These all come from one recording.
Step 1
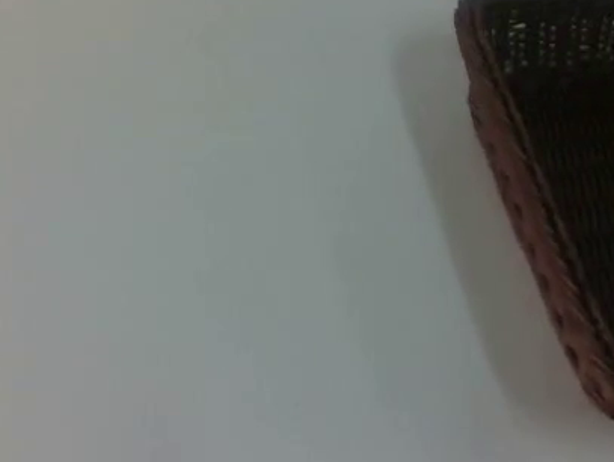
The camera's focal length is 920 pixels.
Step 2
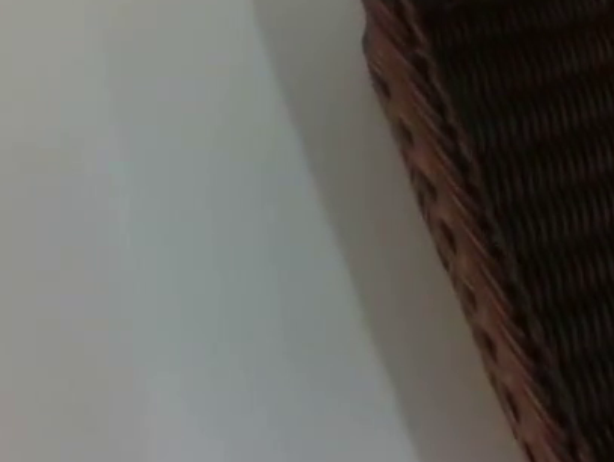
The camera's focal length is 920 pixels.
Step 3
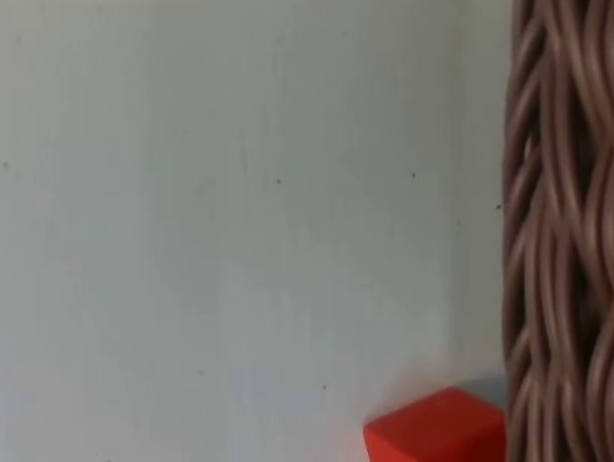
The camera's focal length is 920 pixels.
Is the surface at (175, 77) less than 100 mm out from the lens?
No
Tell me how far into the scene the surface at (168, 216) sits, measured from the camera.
220 mm
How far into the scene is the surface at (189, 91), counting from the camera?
219 mm
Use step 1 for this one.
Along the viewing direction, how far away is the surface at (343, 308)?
501 mm
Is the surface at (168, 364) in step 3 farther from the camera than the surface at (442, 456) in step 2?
No
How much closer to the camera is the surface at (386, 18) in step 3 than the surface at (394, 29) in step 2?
130 mm
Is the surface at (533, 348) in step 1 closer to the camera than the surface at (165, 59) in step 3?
No
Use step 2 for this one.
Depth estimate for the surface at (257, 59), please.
408 mm
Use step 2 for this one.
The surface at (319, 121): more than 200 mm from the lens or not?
Yes
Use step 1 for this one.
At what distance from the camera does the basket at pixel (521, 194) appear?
522 mm
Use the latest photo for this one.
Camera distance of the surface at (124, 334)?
219 mm
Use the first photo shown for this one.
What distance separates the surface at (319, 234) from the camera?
529 mm
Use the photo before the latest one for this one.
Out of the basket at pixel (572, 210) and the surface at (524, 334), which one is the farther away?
The basket at pixel (572, 210)
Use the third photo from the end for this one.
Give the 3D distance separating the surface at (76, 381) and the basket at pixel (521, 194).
261 mm
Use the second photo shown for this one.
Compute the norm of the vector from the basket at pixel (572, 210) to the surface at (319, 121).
119 mm
